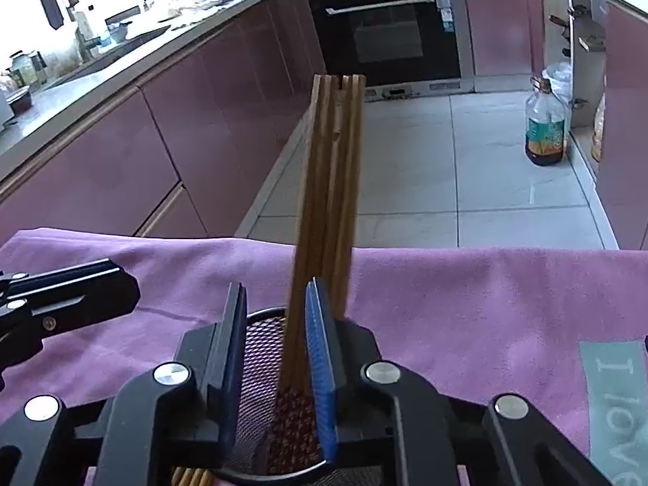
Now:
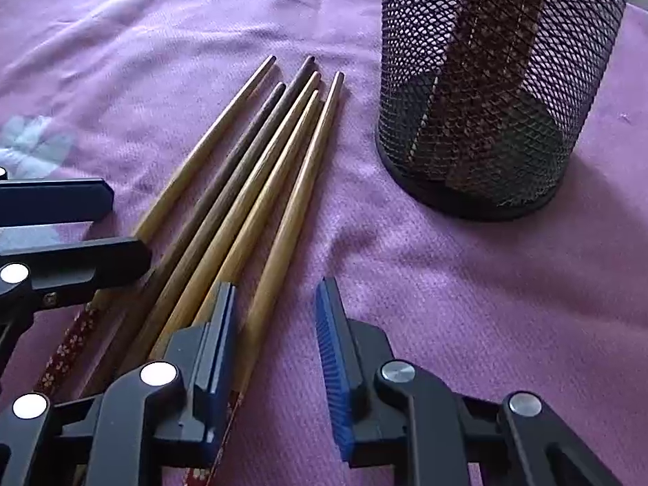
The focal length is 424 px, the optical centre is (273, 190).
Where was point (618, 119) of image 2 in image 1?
hidden
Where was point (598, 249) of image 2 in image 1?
out of view
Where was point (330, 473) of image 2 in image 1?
out of view
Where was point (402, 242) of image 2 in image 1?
out of view
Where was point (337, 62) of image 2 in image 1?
hidden
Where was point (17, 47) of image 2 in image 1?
hidden
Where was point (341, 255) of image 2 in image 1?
out of view
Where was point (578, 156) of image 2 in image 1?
hidden
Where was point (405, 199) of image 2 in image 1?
out of view
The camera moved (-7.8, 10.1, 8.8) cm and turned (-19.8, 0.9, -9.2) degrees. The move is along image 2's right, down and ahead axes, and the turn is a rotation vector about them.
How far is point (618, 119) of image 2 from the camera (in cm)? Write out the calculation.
Match in image 1: hidden, so can't triangulate
Estimated depth ≈ 15.1 cm
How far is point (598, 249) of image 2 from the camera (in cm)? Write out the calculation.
Match in image 1: out of view, so can't triangulate
Estimated depth ≈ 11.6 cm
